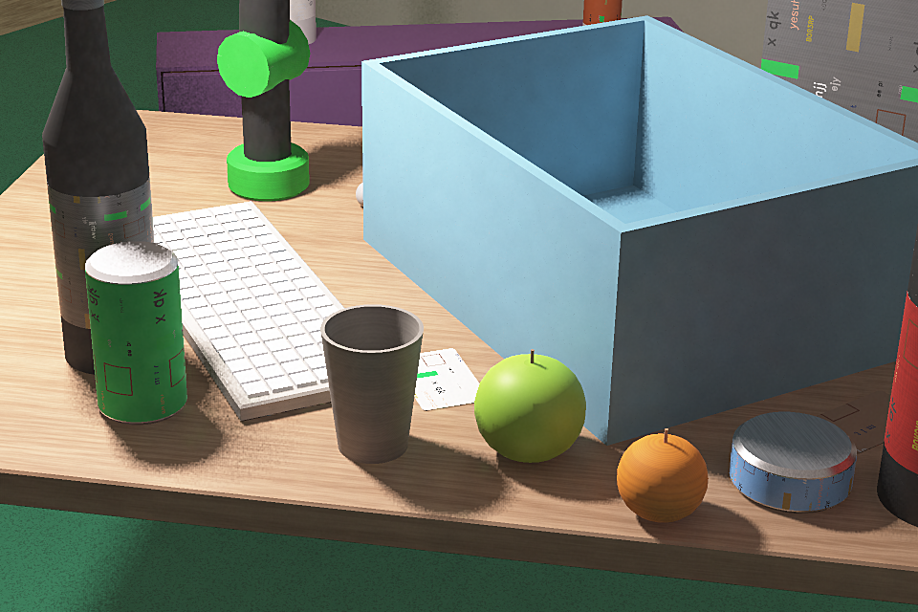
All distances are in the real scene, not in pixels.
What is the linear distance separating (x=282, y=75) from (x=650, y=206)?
36.9 cm

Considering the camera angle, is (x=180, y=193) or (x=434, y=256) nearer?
(x=434, y=256)

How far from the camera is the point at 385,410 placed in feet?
3.817

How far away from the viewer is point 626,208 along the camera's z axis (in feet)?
5.213

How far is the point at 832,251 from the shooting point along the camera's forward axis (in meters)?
1.247

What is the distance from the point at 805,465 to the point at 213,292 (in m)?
0.521

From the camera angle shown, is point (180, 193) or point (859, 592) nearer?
point (859, 592)

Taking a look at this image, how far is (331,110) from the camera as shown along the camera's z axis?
8.124ft

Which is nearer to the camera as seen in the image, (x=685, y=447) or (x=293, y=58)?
(x=685, y=447)

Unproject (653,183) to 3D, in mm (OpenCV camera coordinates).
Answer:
(187, -118, 1609)

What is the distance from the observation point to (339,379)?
3.792 feet

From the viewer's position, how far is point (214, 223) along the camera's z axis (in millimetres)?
1510

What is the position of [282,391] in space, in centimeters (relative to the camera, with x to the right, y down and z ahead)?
(-13.2, 6.4, 124.8)

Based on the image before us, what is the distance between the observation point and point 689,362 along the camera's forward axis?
1221mm

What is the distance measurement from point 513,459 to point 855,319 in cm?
30.6

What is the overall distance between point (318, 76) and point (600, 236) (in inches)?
53.30

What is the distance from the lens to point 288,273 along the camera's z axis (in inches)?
55.89
